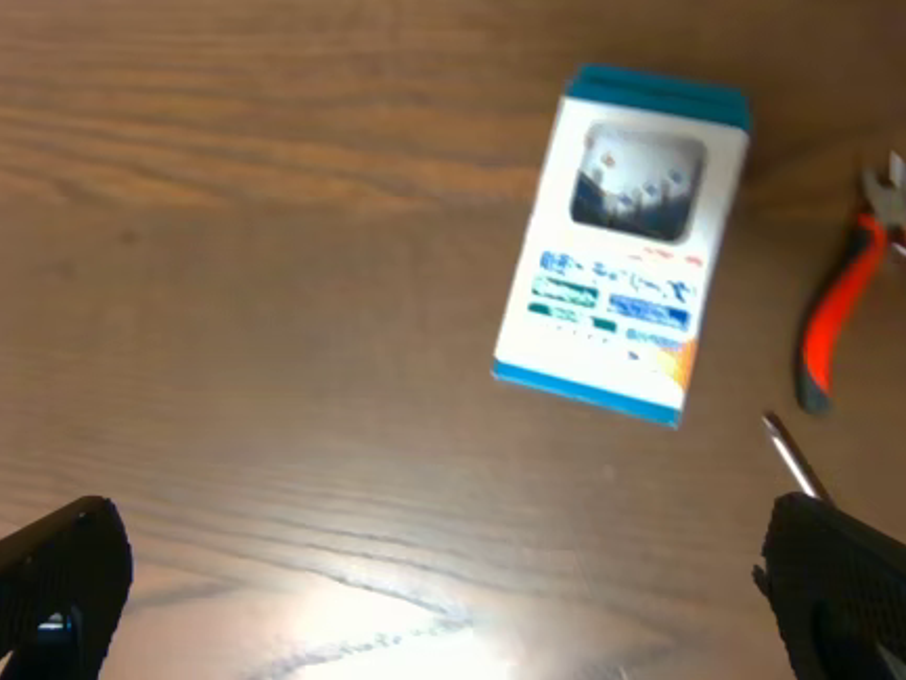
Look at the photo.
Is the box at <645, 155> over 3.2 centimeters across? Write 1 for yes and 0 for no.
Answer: 1
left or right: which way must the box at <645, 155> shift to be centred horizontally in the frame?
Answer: left
